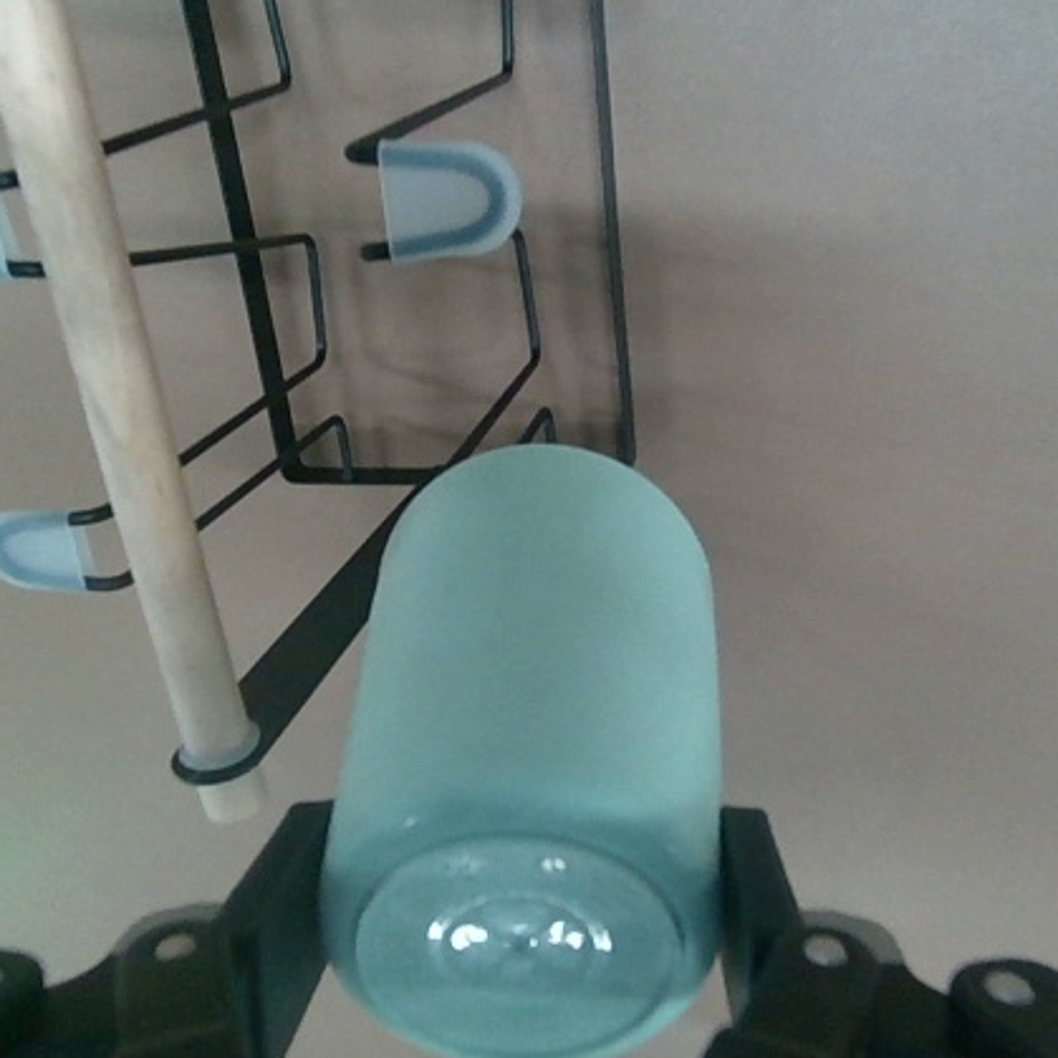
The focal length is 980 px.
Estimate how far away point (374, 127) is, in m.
0.315
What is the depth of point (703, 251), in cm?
31.4
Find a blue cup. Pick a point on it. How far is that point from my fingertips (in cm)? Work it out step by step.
Where the fingertips would meet: pixel (535, 854), depth ≈ 16.4 cm
Blue cup: pixel (523, 829), depth ≈ 12.6 cm
Ahead = object depth − fingertip depth = 12.6 − 16.4 = -3.8 cm
Right of the fingertips ≈ 0.1 cm
Down from the fingertips ≈ -1.7 cm
Distance = √(ahead² + right² + down²) = √((-3.8)² + 0.1² + (-1.7)²) = 4.2 cm
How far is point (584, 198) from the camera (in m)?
0.313
